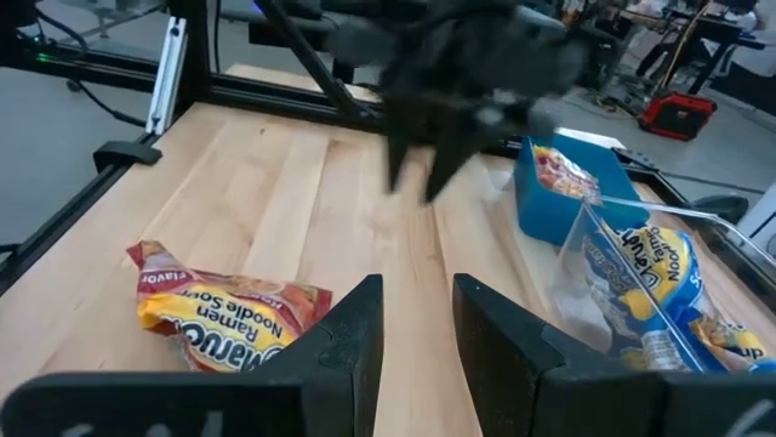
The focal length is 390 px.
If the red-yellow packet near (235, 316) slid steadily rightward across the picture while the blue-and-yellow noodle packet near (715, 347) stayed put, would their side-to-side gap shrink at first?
Yes
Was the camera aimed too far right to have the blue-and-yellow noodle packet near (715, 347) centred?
No
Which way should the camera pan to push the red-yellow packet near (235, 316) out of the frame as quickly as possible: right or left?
Right
